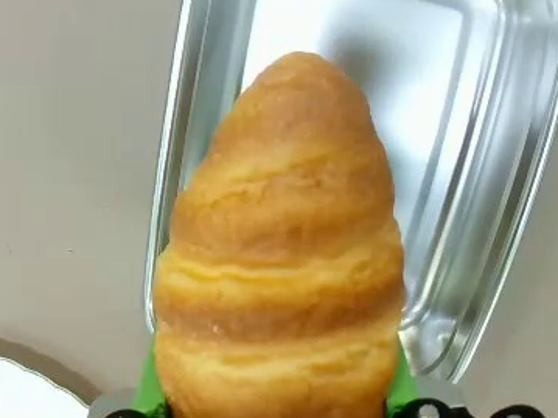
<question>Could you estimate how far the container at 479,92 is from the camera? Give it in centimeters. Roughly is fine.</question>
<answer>22 cm</answer>
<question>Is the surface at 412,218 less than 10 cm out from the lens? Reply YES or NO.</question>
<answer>NO</answer>
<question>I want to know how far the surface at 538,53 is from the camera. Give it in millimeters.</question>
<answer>178 mm</answer>
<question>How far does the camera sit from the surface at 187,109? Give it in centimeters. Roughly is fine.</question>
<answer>19 cm</answer>
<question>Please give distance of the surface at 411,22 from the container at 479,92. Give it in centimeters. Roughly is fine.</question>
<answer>4 cm</answer>
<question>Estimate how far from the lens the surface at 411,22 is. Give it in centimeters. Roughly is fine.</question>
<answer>21 cm</answer>
